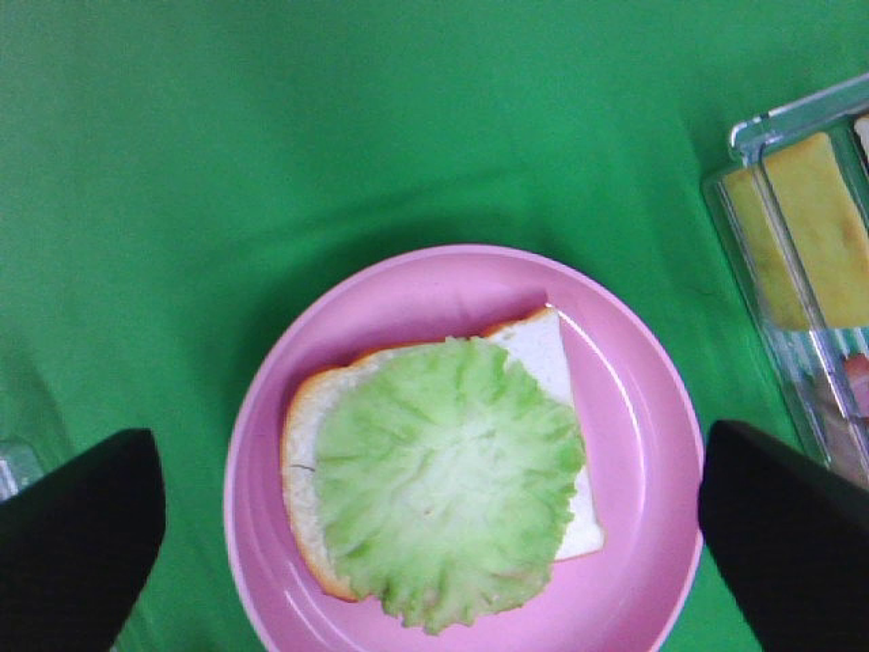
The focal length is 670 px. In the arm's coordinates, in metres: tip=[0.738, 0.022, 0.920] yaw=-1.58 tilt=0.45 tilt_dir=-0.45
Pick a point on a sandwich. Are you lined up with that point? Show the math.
Sandwich: pixel (436, 469)
Spot straight below the gripper: (344, 387)
Error right in the picture ≈ 0.039 m
Error up in the picture ≈ -0.035 m
Picture right, in the arm's axes = (cos(yaw), sin(yaw)) = (cos(-1.58), sin(-1.58)) = (-0.009, -1.000)
Picture up, in the arm's axes = (-sin(yaw), cos(yaw)) = (1.000, -0.009)
Move = error right · picture right + error up · picture up = 0.039 · (-0.009, -1.000) + (-0.035) · (1.000, -0.009) = (-0.035, -0.039) m
Goal = tip + move = (0.738, 0.022) + (-0.035, -0.039) = (0.703, -0.017) m
Length of the move = √((-0.035)² + (-0.039)²) = 0.052 m
Lined up (within 0.02 m)? 0.052 ≥ 0.02, so no
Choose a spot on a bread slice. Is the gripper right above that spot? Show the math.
Bread slice: pixel (532, 340)
Spot straight below the gripper: (344, 387)
Error right in the picture ≈ 0.084 m
Error up in the picture ≈ 0.021 m
Picture right, in the arm's axes = (cos(yaw), sin(yaw)) = (cos(-1.58), sin(-1.58)) = (-0.009, -1.000)
Picture up, in the arm's axes = (-sin(yaw), cos(yaw)) = (1.000, -0.009)
Move = error right · picture right + error up · picture up = 0.084 · (-0.009, -1.000) + 0.021 · (1.000, -0.009) = (0.020, -0.084) m
Goal = tip + move = (0.738, 0.022) + (0.020, -0.084) = (0.758, -0.062) m
Length of the move = √(0.020² + (-0.084)²) = 0.086 m
Lined up (within 0.02 m)? 0.086 ≥ 0.02, so no
